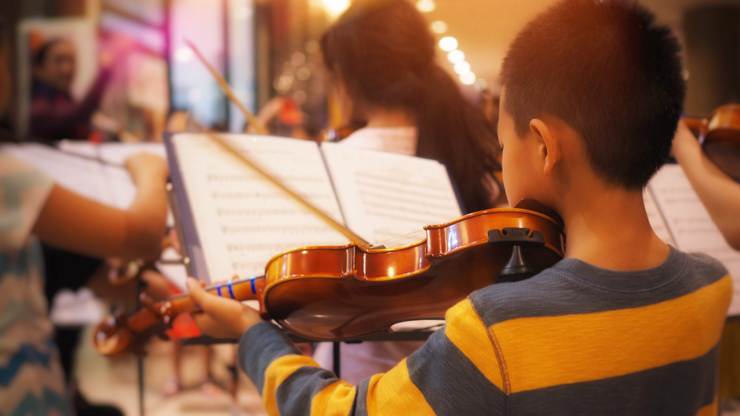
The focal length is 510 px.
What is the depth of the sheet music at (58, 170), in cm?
105.8
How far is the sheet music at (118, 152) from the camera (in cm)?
111.5
